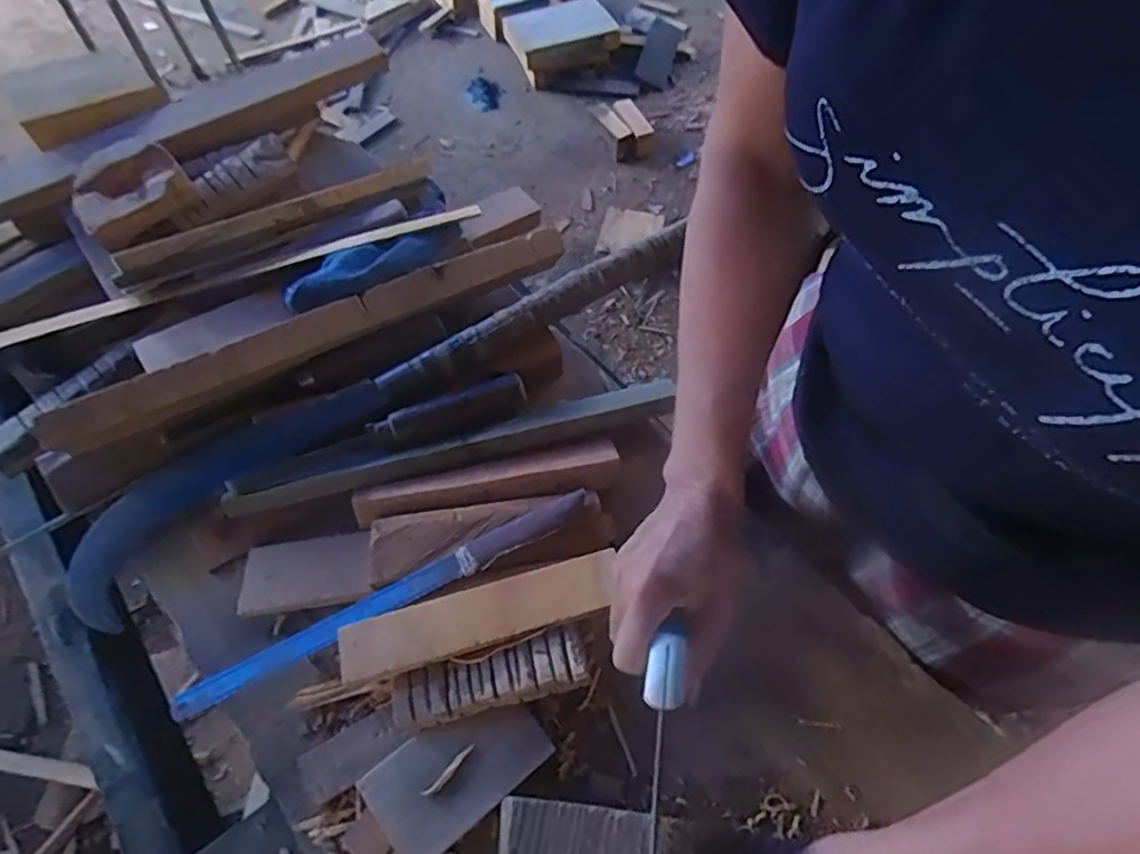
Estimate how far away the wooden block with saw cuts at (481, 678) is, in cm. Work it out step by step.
Endpoints: (391, 712), (587, 652)
Real span ≈ 14.0 cm
Apparent span = sqrt((587 - 391)^2 + (712 - 652)^2) = 205 px
Focal length ≈ 640 px
Depth = focal length * real span / apparent span = 640 * 14.0 / 205 = 43.7 cm
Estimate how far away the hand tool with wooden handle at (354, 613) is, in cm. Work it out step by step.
Endpoints: (170, 712), (590, 496)
Real span ≈ 34.9 cm
Apparent span = sqrt((590 - 170)^2 + (712 - 496)^2) = 472 px
Depth = focal length * real span / apparent span = 640 * 34.9 / 472 = 47.3 cm
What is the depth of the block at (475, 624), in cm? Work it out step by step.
Endpoints: (340, 659), (612, 575)
Real span ≈ 20.2 cm
Apparent span = sqrt((612 - 340)^2 + (659 - 575)^2) = 285 px
Depth = focal length * real span / apparent span = 640 * 20.2 / 285 = 45.4 cm
